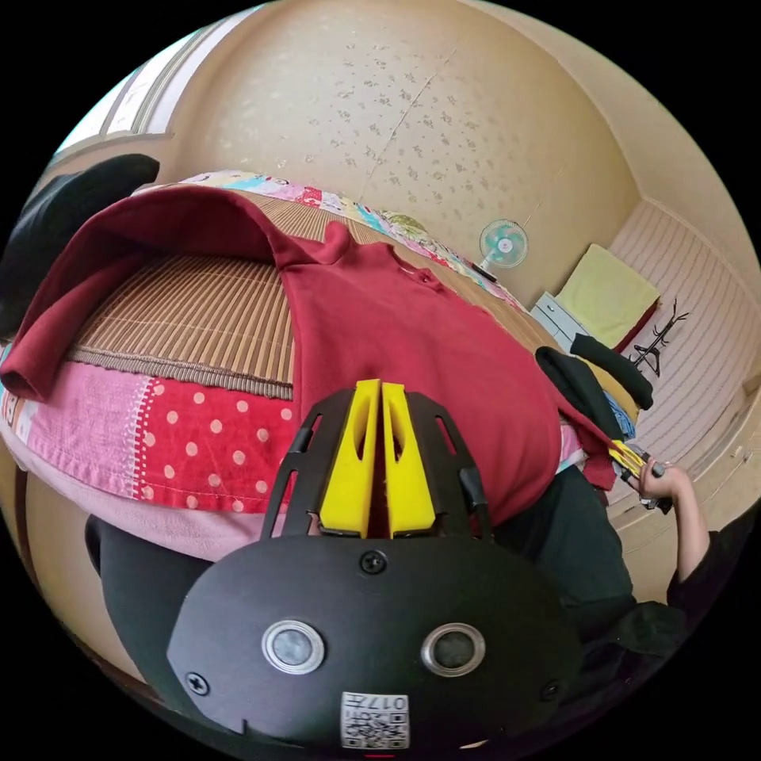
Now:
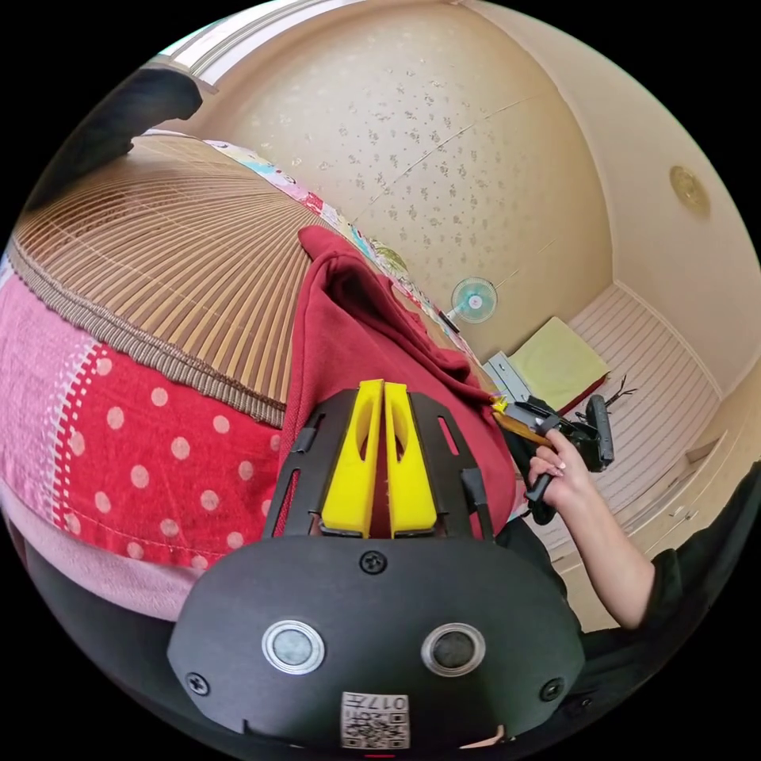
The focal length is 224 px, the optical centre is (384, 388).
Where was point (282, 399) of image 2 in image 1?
[289, 380]
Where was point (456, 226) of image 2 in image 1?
[462, 174]
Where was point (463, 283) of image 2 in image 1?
[487, 229]
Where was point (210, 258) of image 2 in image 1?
[217, 291]
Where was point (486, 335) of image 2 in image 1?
[526, 277]
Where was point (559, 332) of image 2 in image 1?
[601, 260]
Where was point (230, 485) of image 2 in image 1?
[252, 446]
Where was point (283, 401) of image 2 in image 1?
[290, 382]
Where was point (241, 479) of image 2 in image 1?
[260, 441]
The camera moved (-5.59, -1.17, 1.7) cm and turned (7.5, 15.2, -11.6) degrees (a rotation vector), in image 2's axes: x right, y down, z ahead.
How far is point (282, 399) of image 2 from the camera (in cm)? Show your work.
In image 1: (289, 380)
Lens distortion: small
With the camera's turn undone = (289, 380) rotated by (-7.5, -15.2, 11.6) degrees = (210, 382)
Disparity in x = 210 - 282 = -72 px
Pixels from centre = 210 - 384 = -174 px
Depth = (focal length * move right - pixels from centre * move ahead) / disparity = (224 * (-5.59) - (-174) * 1.7) / (-72) = (-1252.16 - (-295.8)) / (-72) = -956.36 / (-72) = 13.3 cm
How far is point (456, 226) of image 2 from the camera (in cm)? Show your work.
In image 1: (462, 174)
Lens distortion: too large to triangulate
Depth ≈ 151.9 cm
